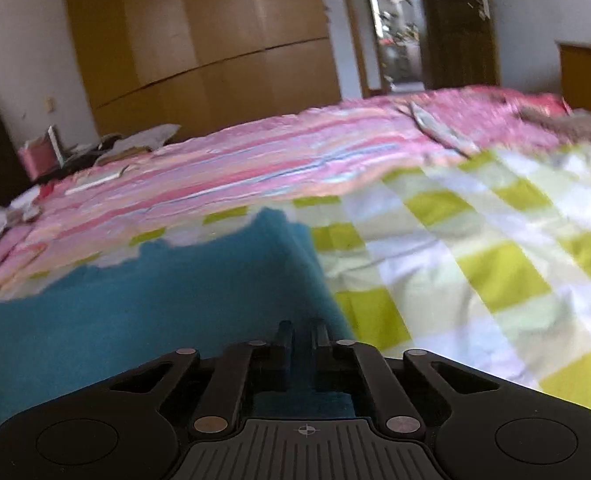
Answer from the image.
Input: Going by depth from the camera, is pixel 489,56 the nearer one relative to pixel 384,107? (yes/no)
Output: No
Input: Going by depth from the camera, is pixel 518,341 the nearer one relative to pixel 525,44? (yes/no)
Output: Yes
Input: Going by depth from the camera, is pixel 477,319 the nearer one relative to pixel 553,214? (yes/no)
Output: Yes
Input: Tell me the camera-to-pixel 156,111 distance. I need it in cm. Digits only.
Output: 190.8
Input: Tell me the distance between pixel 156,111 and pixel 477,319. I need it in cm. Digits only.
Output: 220.7
